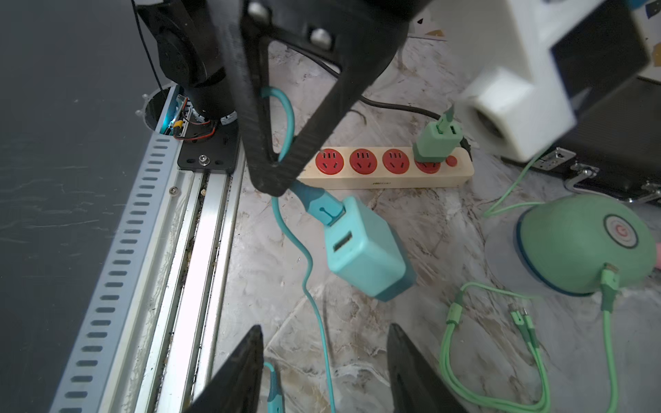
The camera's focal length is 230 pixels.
**Question:** you need to point at the green adapter @ (441, 136) - up or down in your camera picture?
**Answer:** Up, in the image.

**Question:** Exercise: find the lateral displacement from the fingertips to the green adapter @ (441, 136).
**Answer:** Close to 0.133 m to the right.

**Question:** What's the along-axis gap between the gripper tips and the green adapter @ (441, 136)?
**Answer:** 0.213 m along the approach axis.

